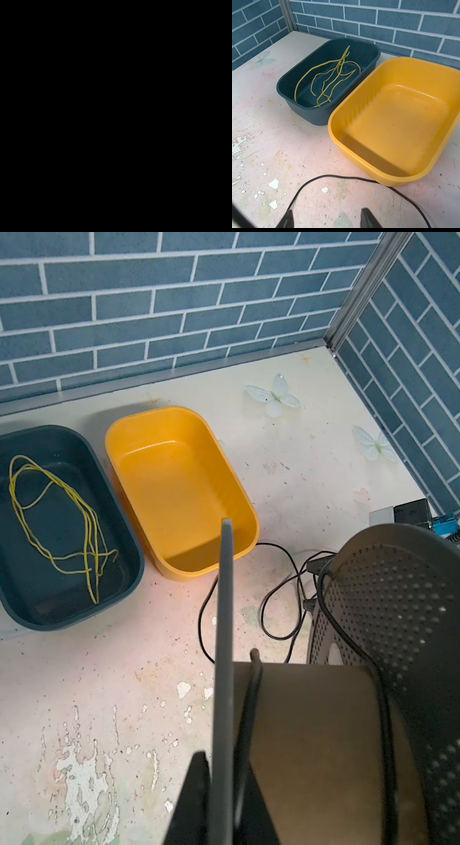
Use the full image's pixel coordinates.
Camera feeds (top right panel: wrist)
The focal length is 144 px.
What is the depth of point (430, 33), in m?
0.368
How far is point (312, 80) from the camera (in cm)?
41.4
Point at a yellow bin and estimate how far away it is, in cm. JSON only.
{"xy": [360, 106], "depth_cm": 31.4}
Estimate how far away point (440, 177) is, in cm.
23.1
